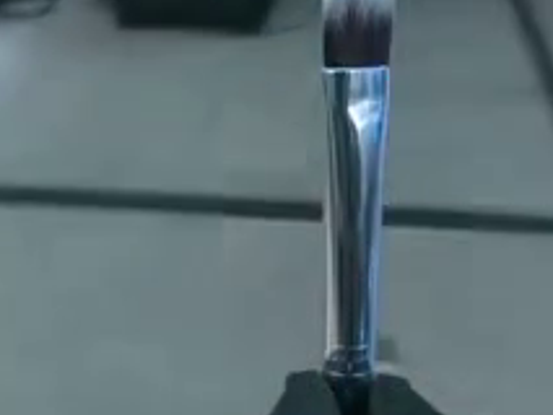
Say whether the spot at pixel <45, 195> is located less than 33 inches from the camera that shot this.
no
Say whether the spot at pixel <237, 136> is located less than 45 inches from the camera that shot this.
no
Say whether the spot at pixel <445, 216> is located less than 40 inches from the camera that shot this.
no
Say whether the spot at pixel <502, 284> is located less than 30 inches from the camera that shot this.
no
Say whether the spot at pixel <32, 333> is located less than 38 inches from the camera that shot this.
no
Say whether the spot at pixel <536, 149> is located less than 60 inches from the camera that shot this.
no
